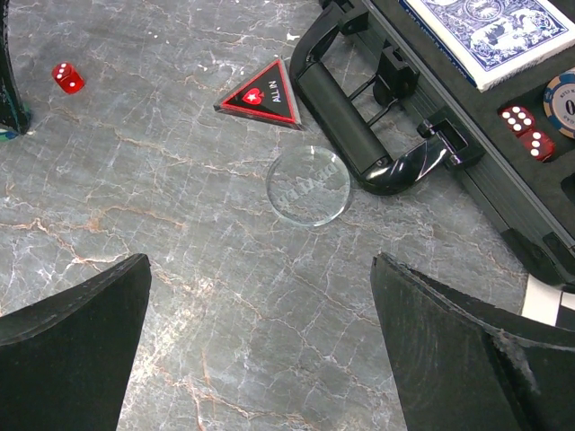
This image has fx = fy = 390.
Q1. please estimate depth for the surface at (269, 240)
Use cm. Roughly is fine. Answer in JSON.
A1. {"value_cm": 26}

Q2. At what distance from the camera does the surface at (53, 392) appear? Use cm. Roughly is fine. Answer in JSON.
A2. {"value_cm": 8}

Q3. Estimate the extra distance from the camera to the surface at (234, 367) compared with the surface at (104, 293). Use cm. Roughly is fine. Answer in JSON.
A3. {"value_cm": 13}

Q4. Compute the depth of the surface at (331, 368) in camera coordinates. Use cm. Roughly is fine. Answer in JSON.
A4. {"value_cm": 23}

Q5. Give me the range from the camera to the surface at (126, 179). Use cm. Roughly is fine. Answer in JSON.
A5. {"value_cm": 28}

